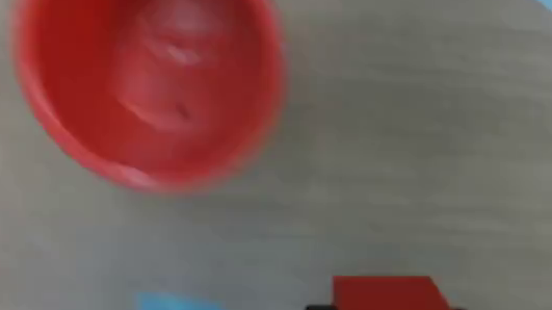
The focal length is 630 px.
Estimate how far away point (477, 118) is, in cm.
29.4
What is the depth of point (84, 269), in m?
0.32
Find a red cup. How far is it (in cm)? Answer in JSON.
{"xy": [151, 60], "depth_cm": 29.4}
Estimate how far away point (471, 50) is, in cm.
28.9
